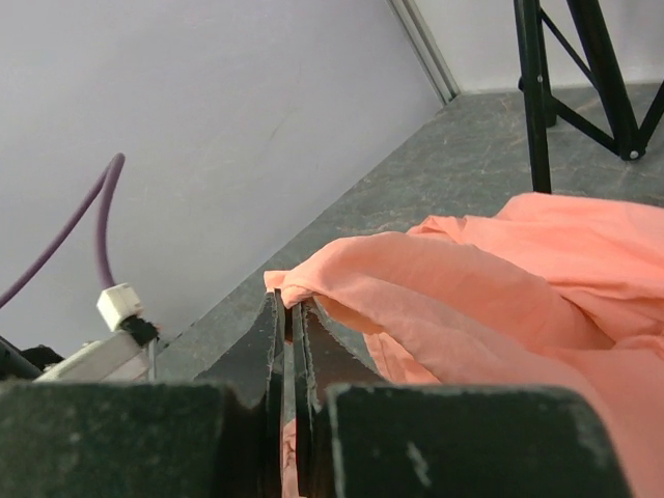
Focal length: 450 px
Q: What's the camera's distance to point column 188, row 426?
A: about 0.032 metres
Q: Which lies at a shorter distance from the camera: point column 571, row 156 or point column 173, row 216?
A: point column 571, row 156
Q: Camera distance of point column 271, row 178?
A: about 0.809 metres
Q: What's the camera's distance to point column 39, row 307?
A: about 0.719 metres
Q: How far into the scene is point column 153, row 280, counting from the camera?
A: about 0.778 metres
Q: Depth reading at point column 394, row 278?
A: about 0.169 metres
